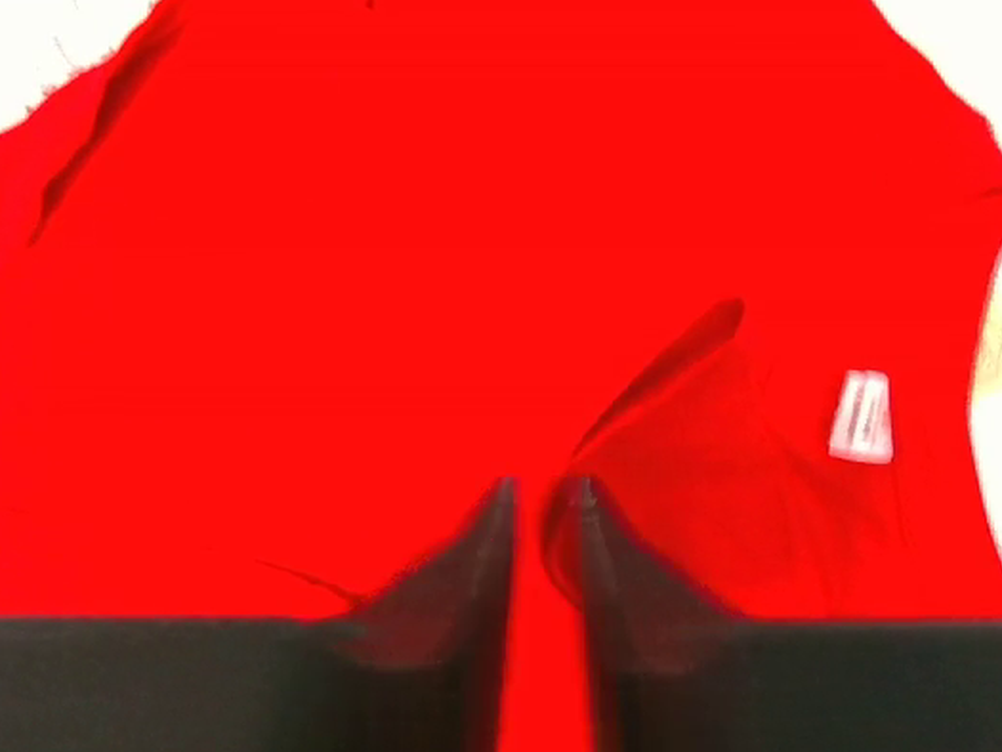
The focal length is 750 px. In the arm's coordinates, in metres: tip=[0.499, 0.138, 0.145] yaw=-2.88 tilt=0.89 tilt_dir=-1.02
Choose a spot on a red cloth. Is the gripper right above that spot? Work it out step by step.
Red cloth: pixel (319, 260)
Spot straight below the gripper: (659, 440)
Gap right in the image ≈ -0.143 m
Gap up in the image ≈ 0.068 m
Image right, in the arm's axes = (cos(yaw), sin(yaw)) = (cos(-2.88), sin(-2.88)) = (-0.966, -0.259)
Image up, in the arm's axes = (-sin(yaw), cos(yaw)) = (0.259, -0.966)
Move = gap right * image right + gap up * image up = -0.143 * (-0.966, -0.259) + 0.068 * (0.259, -0.966) = (0.156, -0.029) m
Target = tip + move = (0.499, 0.138) + (0.156, -0.029) = (0.655, 0.109) m
Distance to move = sqrt(0.156^2 + (-0.029)^2) = 0.159 m
Lined up (within 0.02 m)? 0.159 >= 0.02, so no
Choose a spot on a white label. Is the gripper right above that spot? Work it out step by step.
White label: pixel (863, 415)
Spot straight below the gripper: (659, 440)
Gap right in the image ≈ 0.065 m
Gap up in the image ≈ 0.011 m
Image right, in the arm's axes = (cos(yaw), sin(yaw)) = (cos(-2.88), sin(-2.88)) = (-0.966, -0.259)
Image up, in the arm's axes = (-sin(yaw), cos(yaw)) = (0.259, -0.966)
Move = gap right * image right + gap up * image up = 0.065 * (-0.966, -0.259) + 0.011 * (0.259, -0.966) = (-0.060, -0.027) m
Target = tip + move = (0.499, 0.138) + (-0.060, -0.027) = (0.439, 0.111) m
Distance to move = sqrt((-0.060)^2 + (-0.027)^2) = 0.066 m
Lined up (within 0.02 m)? 0.066 >= 0.02, so no
